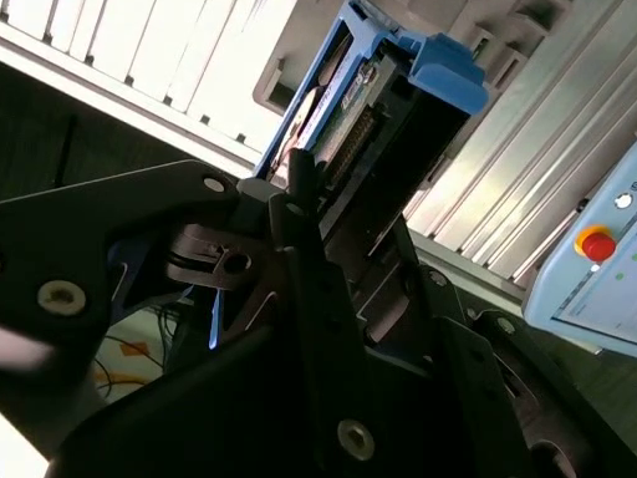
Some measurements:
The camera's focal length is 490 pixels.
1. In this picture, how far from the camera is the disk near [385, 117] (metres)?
0.126 m.
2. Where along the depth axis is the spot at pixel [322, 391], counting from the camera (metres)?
0.075 m.
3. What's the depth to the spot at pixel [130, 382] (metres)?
1.617 m.
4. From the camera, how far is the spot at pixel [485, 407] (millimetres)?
87 mm.
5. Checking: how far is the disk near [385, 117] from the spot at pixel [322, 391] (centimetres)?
7.6 cm.
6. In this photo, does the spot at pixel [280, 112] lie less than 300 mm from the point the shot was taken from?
No.
